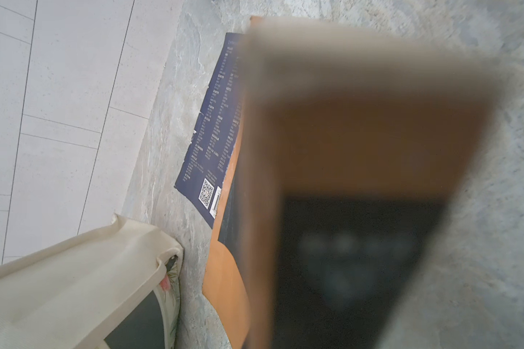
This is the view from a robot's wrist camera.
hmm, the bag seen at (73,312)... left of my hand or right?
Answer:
The answer is left.
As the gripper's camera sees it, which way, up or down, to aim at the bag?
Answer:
Head down to aim at the bag.
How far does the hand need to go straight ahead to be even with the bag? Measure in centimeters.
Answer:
6.7 centimeters along the approach axis.
